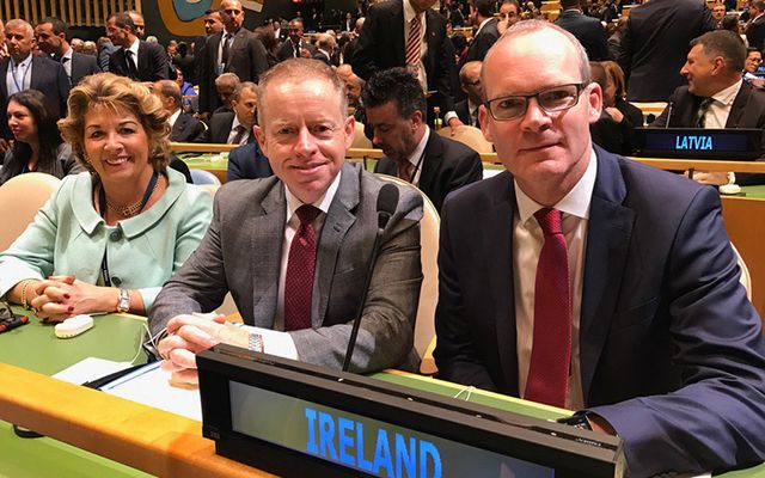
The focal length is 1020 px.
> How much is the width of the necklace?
0.4ft
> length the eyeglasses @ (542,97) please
0.5ft
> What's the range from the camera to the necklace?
7.2ft
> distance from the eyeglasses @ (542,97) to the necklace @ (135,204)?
3.4ft
